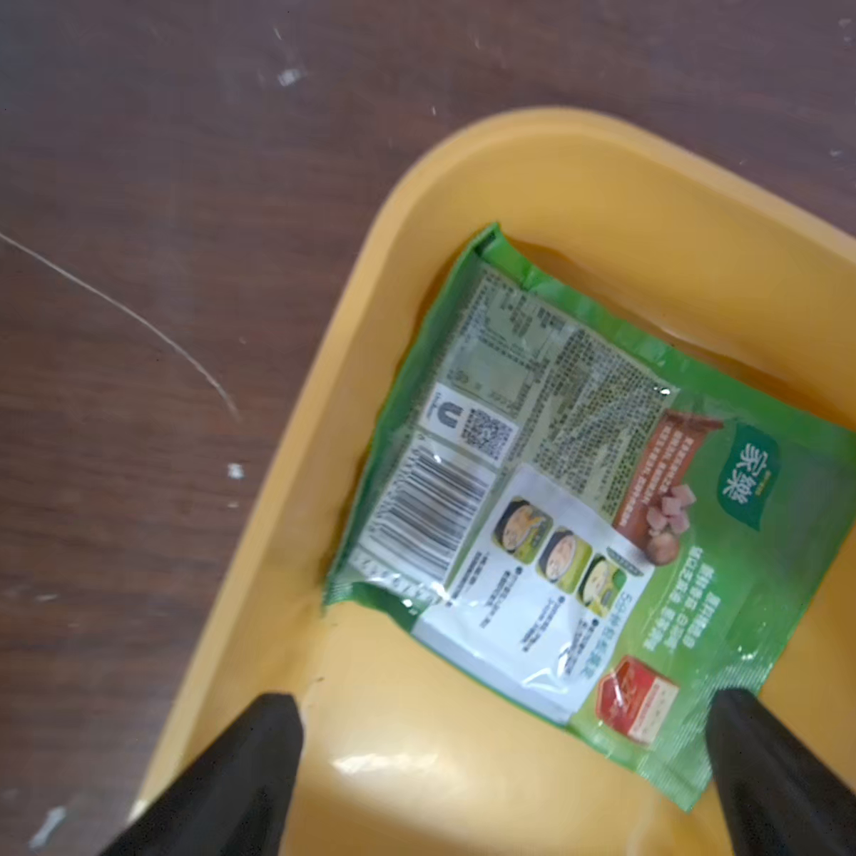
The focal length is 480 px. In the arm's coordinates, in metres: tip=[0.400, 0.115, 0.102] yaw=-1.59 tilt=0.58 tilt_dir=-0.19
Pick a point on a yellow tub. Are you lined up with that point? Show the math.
Yellow tub: pixel (431, 771)
Spot straight below the gripper: (464, 610)
Error right in the picture ≈ -0.010 m
Error up in the picture ≈ -0.055 m
Picture right, in the arm's axes = (cos(yaw), sin(yaw)) = (cos(-1.59), sin(-1.59)) = (-0.019, -1.000)
Picture up, in the arm's axes = (-sin(yaw), cos(yaw)) = (1.000, -0.019)
Move = error right × picture right + error up × picture up = -0.010 × (-0.019, -1.000) + (-0.055) × (1.000, -0.019) = (-0.055, 0.011) m
Goal = tip + move = (0.400, 0.115) + (-0.055, 0.011) = (0.345, 0.126) m
Distance to move = √((-0.055)² + 0.011²) = 0.056 m
Lined up (within 0.02 m)? 0.056 ≥ 0.02, so no
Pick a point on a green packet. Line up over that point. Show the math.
Green packet: pixel (603, 515)
Spot straight below the gripper: (464, 610)
Error right in the picture ≈ 0.048 m
Error up in the picture ≈ 0.031 m
Picture right, in the arm's axes = (cos(yaw), sin(yaw)) = (cos(-1.59), sin(-1.59)) = (-0.019, -1.000)
Picture up, in the arm's axes = (-sin(yaw), cos(yaw)) = (1.000, -0.019)
Move = error right × picture right + error up × picture up = 0.048 × (-0.019, -1.000) + 0.031 × (1.000, -0.019) = (0.030, -0.049) m
Goal = tip + move = (0.400, 0.115) + (0.030, -0.049) = (0.430, 0.066) m
Distance to move = √(0.030² + (-0.049)²) = 0.057 m
Lined up to begin with (within 0.02 m)? 0.057 ≥ 0.02, so no
